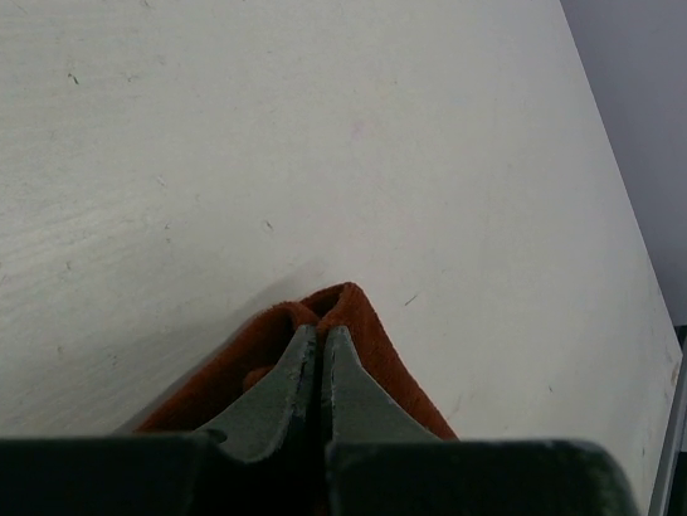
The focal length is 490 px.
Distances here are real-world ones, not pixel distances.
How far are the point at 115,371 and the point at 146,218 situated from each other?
0.046 meters

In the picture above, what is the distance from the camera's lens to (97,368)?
5.24 inches

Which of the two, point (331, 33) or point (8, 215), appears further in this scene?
point (331, 33)

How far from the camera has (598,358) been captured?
0.373 meters

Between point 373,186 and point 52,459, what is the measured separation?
0.202 m

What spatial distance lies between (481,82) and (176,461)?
13.25 inches

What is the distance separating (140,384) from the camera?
0.459ft

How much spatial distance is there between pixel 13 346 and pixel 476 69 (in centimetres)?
30.3

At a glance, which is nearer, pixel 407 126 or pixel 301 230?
pixel 301 230

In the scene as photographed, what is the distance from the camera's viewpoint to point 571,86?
456 millimetres

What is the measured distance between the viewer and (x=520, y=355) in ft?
0.954

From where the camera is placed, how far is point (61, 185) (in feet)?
0.445

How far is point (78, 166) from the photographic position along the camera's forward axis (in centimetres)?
14.0

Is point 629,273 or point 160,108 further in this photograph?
point 629,273

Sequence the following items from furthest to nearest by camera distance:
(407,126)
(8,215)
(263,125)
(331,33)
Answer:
(407,126) > (331,33) > (263,125) > (8,215)

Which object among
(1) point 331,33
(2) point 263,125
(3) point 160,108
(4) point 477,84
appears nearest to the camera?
(3) point 160,108

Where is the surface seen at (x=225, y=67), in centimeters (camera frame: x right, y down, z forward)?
(-4.4, -7.1, 18.2)

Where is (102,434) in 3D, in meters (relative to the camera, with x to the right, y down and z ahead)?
(-0.064, 0.047, 0.131)

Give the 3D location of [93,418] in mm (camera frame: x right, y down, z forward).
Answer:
(-66, 42, 130)

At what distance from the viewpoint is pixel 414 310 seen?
23.0 centimetres

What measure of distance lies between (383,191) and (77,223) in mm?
134

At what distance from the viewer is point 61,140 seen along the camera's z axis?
5.42 inches

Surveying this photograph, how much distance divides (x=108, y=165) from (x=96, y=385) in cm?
6.3
